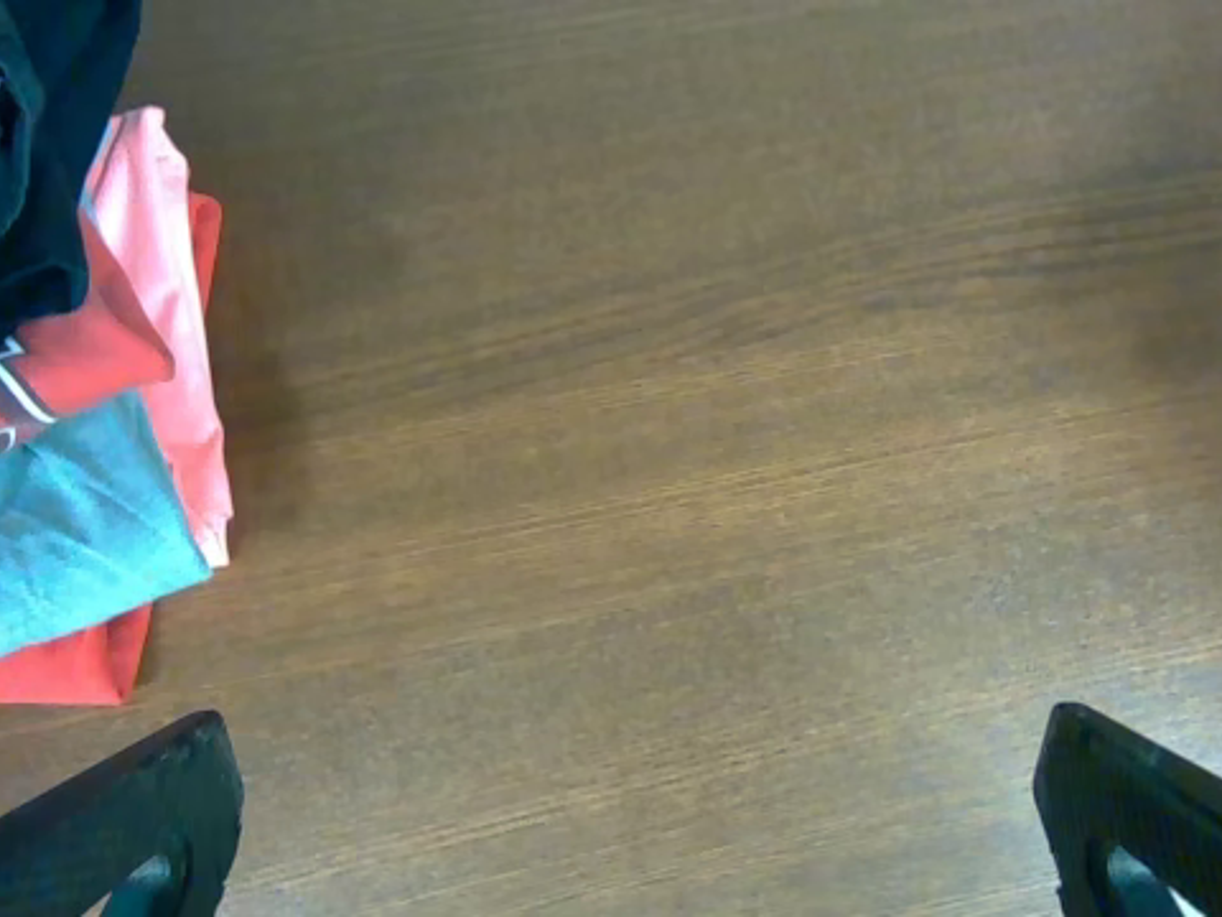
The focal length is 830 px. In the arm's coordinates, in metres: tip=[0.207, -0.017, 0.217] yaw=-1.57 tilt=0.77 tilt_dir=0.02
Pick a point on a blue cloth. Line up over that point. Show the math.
Blue cloth: at (57, 546)
Where the gripper would land: (650, 733)
Gap right in the picture ≈ -0.197 m
Gap up in the picture ≈ 0.056 m
Picture right, in the arm's axes = (cos(yaw), sin(yaw)) = (cos(-1.57), sin(-1.57)) = (0.001, -1.000)
Picture up, in the arm's axes = (-sin(yaw), cos(yaw)) = (1.000, 0.001)
Move = gap right × picture right + gap up × picture up = -0.197 × (0.001, -1.000) + 0.056 × (1.000, 0.001) = (0.056, 0.197) m
New position = tip + move = (0.207, -0.017) + (0.056, 0.197) = (0.263, 0.180) m
Length of the move = √(0.056² + 0.197²) = 0.205 m
Lined up before moving (within 0.02 m)? 0.205 ≥ 0.02, so no
